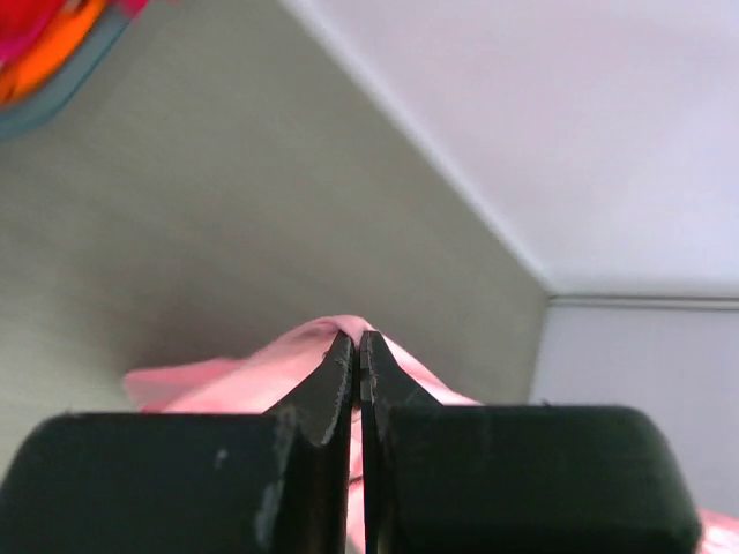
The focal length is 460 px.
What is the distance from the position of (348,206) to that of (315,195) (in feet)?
0.174

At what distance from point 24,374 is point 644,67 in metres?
0.629

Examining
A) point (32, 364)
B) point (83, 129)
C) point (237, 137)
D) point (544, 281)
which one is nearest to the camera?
point (32, 364)

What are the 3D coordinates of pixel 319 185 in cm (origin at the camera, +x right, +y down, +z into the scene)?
(-6.2, -11.4, 54.7)

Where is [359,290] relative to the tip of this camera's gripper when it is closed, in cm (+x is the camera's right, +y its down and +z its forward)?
(-1.1, -0.4, 44.2)

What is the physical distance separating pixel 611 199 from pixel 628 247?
0.479ft

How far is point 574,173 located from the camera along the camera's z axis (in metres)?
0.641

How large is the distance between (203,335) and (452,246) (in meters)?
0.441

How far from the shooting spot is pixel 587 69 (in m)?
0.485

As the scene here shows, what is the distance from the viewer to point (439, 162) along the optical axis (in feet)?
2.320

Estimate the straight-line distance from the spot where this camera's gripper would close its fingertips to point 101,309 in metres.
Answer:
0.315

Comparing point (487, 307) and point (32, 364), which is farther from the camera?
point (487, 307)

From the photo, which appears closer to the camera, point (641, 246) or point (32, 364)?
point (32, 364)

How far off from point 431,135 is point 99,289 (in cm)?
47.5

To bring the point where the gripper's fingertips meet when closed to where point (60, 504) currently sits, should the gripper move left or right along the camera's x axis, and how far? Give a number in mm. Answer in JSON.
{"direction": "left", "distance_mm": 17}

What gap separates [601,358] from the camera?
925 mm

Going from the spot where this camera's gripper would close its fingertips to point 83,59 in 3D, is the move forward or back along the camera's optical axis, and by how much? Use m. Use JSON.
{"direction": "forward", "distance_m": 0.150}

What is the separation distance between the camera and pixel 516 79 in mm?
522

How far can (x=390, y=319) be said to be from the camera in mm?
635

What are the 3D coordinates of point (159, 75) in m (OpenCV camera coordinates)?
(-0.194, -0.188, 0.414)

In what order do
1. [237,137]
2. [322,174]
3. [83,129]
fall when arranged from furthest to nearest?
1. [322,174]
2. [237,137]
3. [83,129]

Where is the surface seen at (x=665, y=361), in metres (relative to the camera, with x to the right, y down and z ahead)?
(0.557, 0.155, 0.847)

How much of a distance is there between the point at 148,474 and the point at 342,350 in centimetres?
8.8

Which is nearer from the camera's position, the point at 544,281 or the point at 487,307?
the point at 487,307

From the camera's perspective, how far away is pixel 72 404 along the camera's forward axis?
358 mm

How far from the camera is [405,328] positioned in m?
0.658

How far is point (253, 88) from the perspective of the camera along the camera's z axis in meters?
0.485
